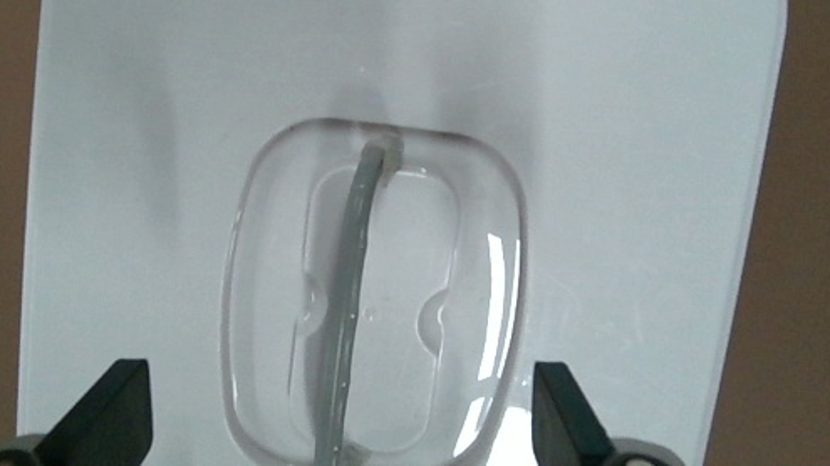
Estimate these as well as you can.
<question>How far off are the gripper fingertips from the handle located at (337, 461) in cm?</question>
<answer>6.7 centimetres</answer>
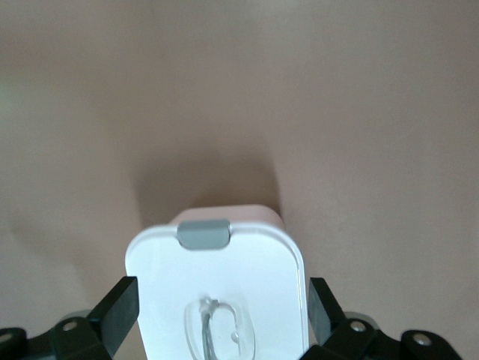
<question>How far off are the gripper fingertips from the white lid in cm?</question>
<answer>21.1 centimetres</answer>
